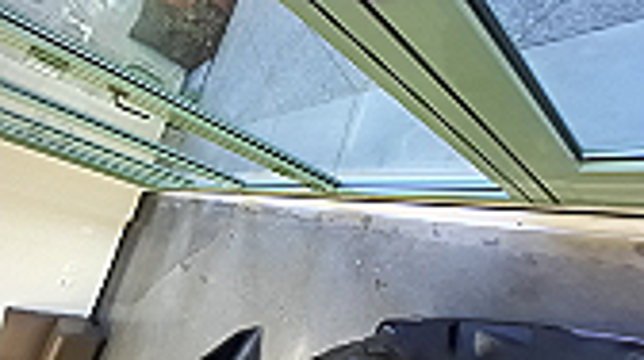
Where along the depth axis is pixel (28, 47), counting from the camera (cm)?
The camera is 96.4 cm from pixel (28, 47).

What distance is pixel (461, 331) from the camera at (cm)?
Roughly 88.0 cm.

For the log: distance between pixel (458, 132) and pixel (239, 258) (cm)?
181.1 cm

